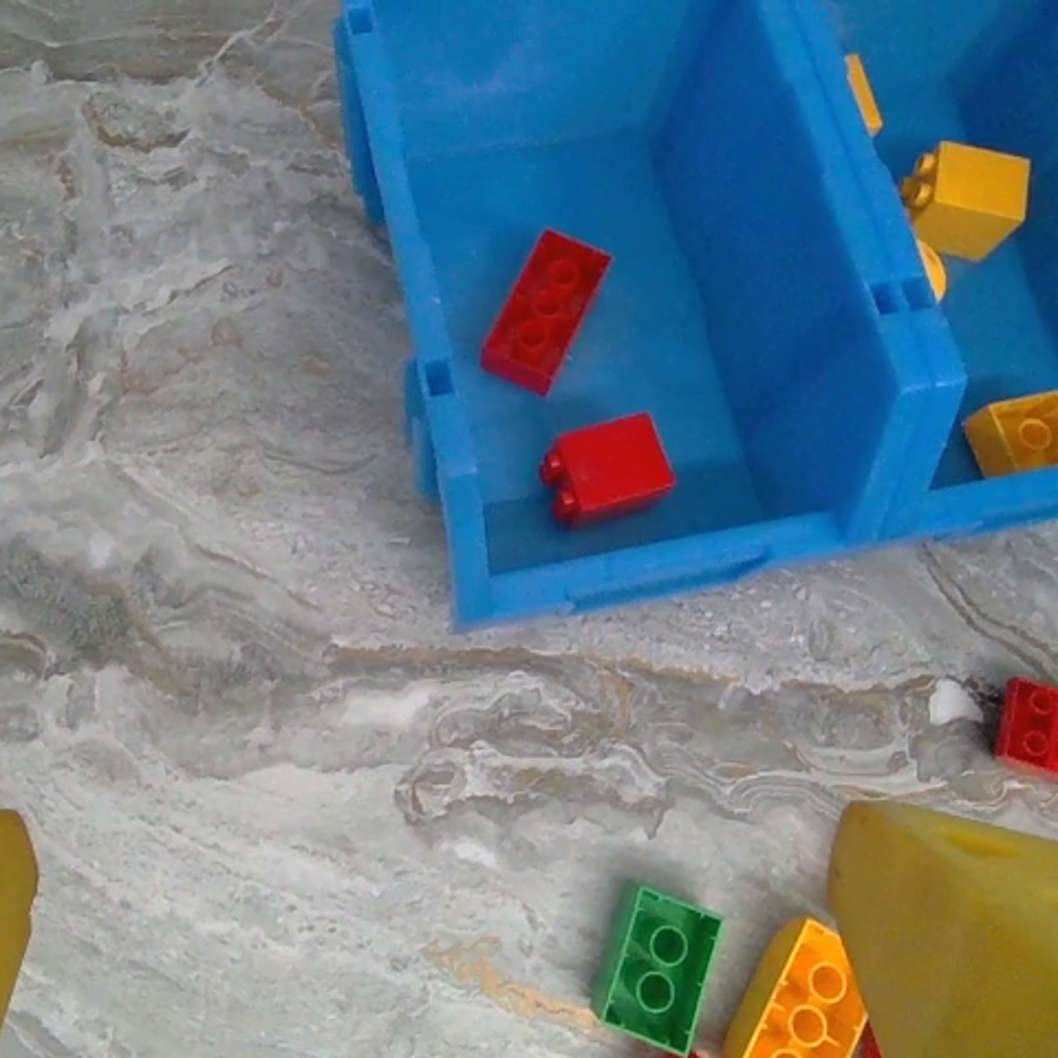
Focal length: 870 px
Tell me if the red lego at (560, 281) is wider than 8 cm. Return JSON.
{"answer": false}

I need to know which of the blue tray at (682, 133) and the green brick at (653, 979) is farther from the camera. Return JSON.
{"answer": "blue tray"}

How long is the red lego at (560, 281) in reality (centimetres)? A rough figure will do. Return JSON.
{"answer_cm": 7}

